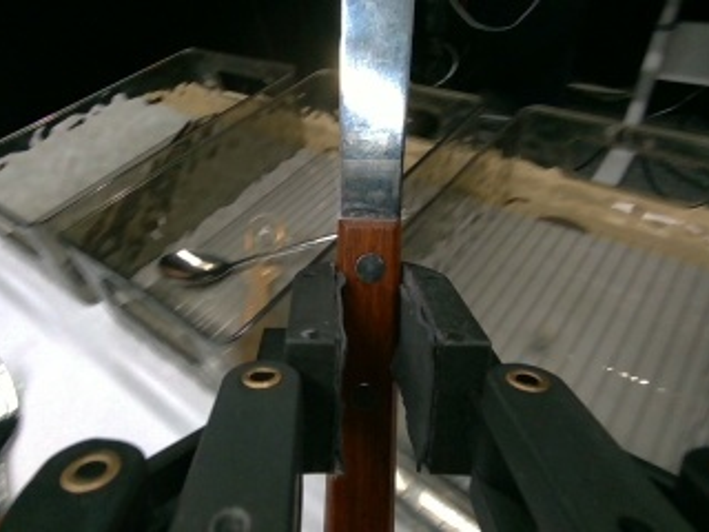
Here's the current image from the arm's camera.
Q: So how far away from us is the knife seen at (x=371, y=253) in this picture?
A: 9.5 centimetres
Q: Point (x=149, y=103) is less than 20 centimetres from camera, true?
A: No
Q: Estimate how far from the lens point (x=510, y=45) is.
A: 142.7 centimetres
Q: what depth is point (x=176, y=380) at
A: 28.5 centimetres
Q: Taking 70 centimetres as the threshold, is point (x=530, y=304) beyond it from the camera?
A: No
